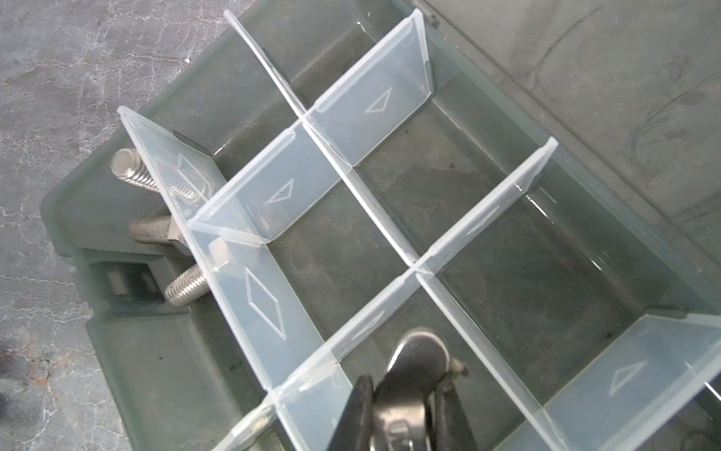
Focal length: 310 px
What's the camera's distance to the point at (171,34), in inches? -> I'd estimate 10.0 inches.
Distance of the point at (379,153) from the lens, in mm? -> 179 millimeters or so.
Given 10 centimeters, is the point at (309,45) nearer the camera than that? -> no
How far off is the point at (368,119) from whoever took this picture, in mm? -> About 155 millimeters from the camera.
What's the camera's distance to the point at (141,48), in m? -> The depth is 0.260 meters.
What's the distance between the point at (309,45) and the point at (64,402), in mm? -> It's about 254 millimeters.
